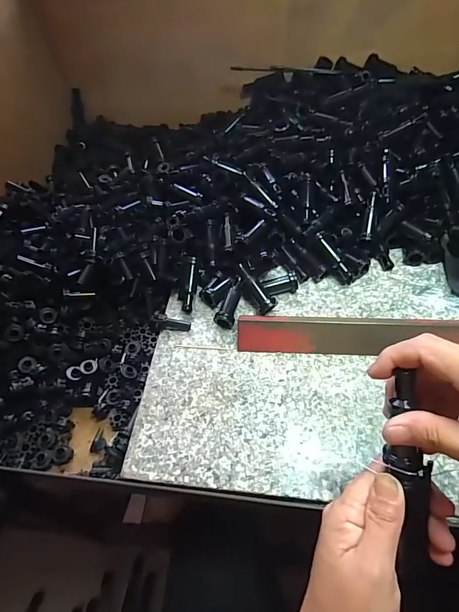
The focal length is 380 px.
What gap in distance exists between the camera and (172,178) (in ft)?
1.736

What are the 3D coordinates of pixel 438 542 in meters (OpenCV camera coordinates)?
(0.137, 0.154, 0.246)

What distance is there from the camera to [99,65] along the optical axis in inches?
25.91

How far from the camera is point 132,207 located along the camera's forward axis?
496mm

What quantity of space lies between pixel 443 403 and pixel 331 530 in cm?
10.9

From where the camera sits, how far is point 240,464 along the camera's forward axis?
352 mm

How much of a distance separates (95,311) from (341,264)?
31.6 cm

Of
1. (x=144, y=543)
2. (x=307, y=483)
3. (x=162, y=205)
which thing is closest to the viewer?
(x=307, y=483)

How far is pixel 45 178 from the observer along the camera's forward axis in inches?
24.79

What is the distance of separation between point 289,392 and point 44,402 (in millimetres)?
269

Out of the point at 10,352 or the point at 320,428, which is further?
the point at 10,352

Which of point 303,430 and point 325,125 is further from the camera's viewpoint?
point 325,125

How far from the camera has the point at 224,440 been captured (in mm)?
367

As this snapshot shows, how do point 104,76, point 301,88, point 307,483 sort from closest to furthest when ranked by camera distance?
point 307,483 → point 301,88 → point 104,76

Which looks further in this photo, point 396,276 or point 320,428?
point 396,276

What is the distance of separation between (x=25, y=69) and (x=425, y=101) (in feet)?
1.981

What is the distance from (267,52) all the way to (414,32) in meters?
0.262

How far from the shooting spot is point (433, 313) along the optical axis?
0.445 metres

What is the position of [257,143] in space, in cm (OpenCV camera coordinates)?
(4.1, -23.7, 55.0)

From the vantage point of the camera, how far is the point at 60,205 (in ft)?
1.713

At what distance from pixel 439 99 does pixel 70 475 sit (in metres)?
0.688

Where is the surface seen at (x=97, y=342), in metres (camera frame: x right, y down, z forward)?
(-0.157, 0.044, 0.449)

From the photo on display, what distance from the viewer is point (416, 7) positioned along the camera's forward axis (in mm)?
595
